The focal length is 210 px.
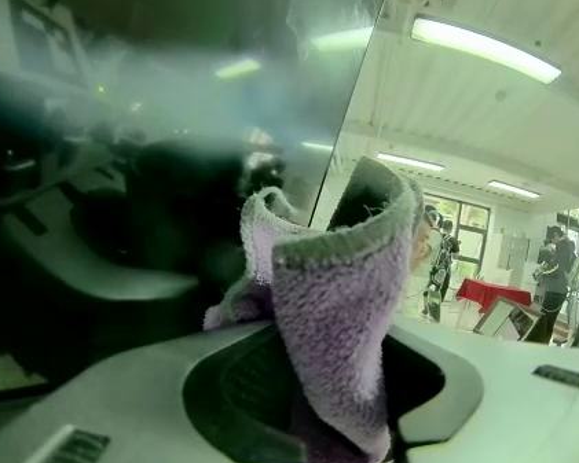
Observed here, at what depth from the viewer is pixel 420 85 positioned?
1.827 meters

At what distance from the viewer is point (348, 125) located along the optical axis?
3337 mm

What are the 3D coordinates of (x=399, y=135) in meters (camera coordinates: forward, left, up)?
(3.023, -1.864, 1.672)

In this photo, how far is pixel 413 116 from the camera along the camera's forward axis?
8.049ft

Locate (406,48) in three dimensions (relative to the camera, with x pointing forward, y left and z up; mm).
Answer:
(1415, -1105, 1854)

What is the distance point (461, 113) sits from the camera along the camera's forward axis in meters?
1.922

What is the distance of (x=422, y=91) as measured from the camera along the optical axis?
1890 millimetres

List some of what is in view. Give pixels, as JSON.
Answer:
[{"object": "purple cloth", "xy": [332, 330]}]

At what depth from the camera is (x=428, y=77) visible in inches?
65.03

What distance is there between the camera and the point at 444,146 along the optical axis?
2.718 meters

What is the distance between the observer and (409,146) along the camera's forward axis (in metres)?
2.988
